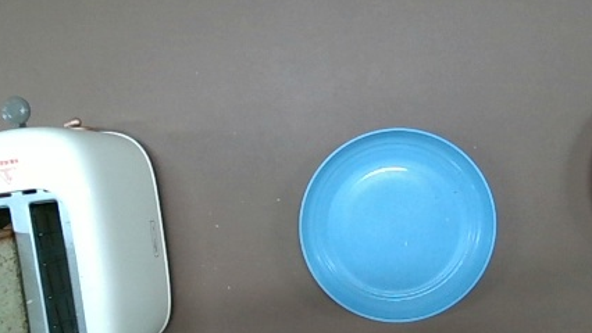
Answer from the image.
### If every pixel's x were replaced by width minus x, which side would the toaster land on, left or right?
right

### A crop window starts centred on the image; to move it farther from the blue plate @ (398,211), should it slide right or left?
left

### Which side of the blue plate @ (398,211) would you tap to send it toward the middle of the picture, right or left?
right

